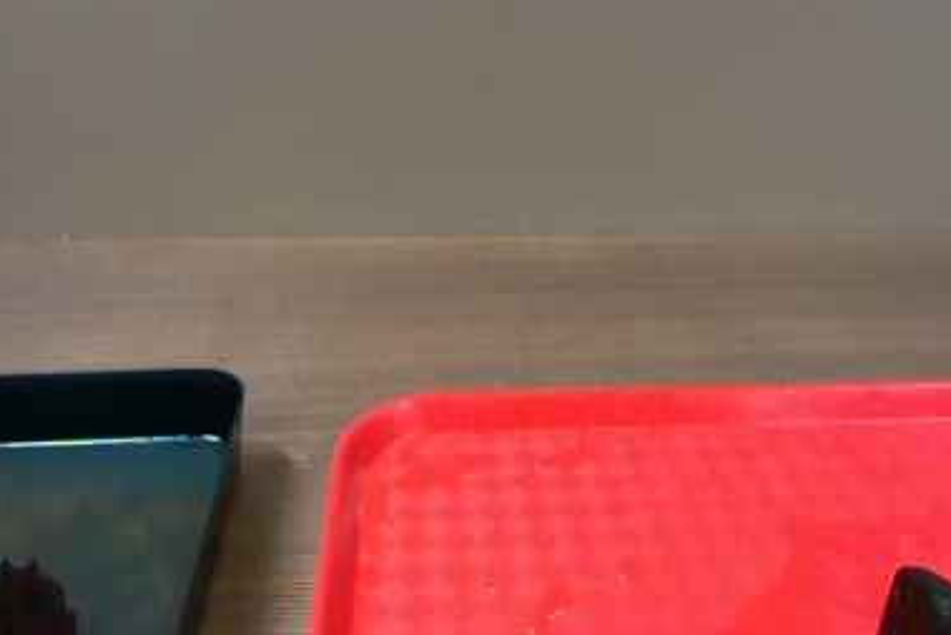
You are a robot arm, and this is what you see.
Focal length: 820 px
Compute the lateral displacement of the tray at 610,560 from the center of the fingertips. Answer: I need to move sideways to line up with the tray at 610,560, and the move is 0.055 m right.
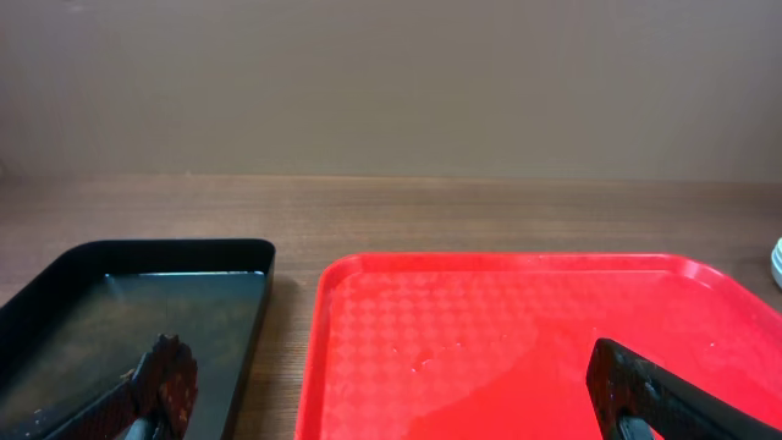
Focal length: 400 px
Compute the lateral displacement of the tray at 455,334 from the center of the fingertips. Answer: I need to move sideways to line up with the tray at 455,334, and the move is 0.054 m right.
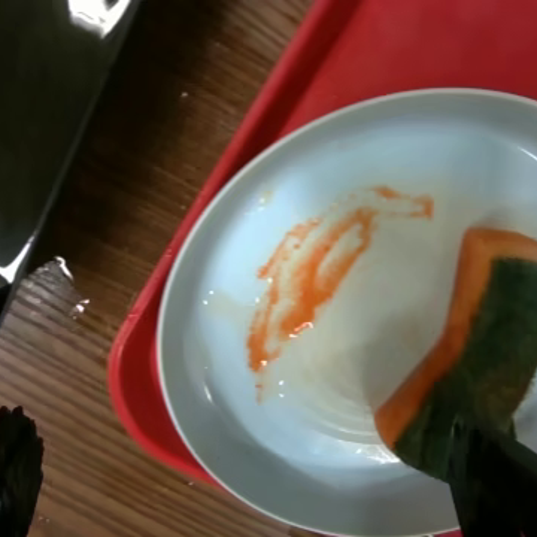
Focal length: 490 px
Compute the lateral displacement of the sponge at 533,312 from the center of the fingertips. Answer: I need to move sideways to line up with the sponge at 533,312, and the move is 0.094 m right.
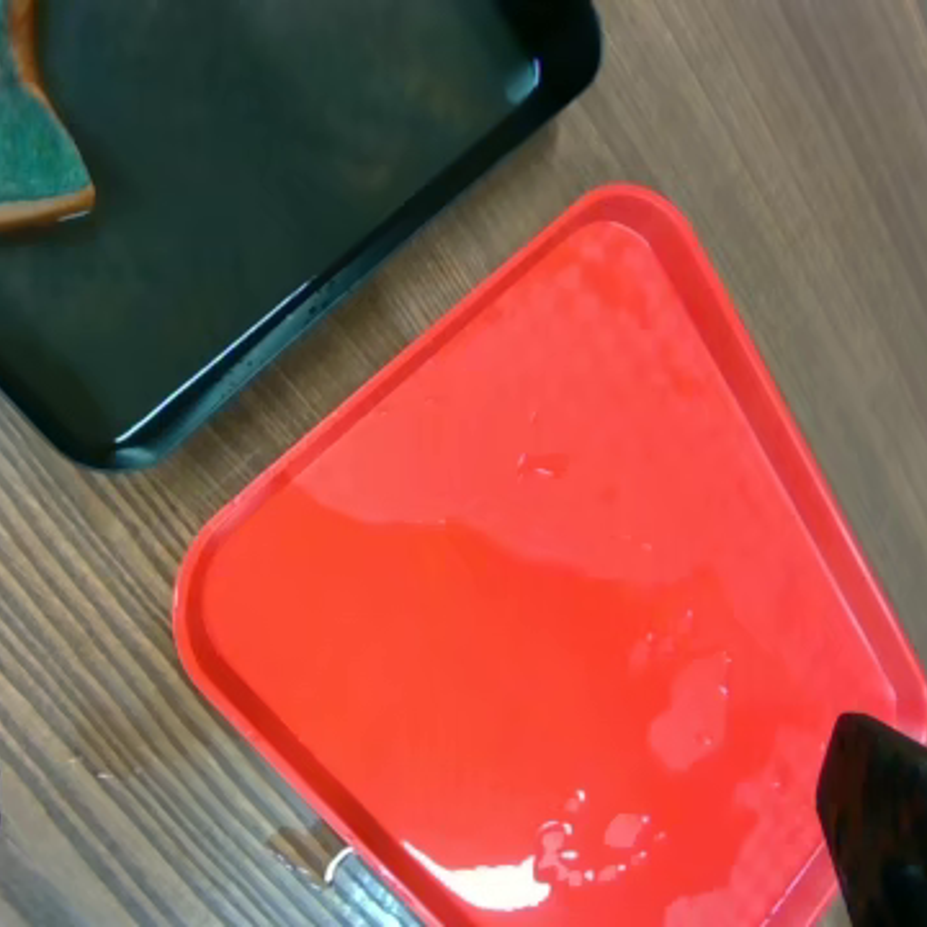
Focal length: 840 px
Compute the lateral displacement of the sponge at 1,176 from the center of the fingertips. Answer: I need to move sideways to line up with the sponge at 1,176, and the move is 0.123 m left.
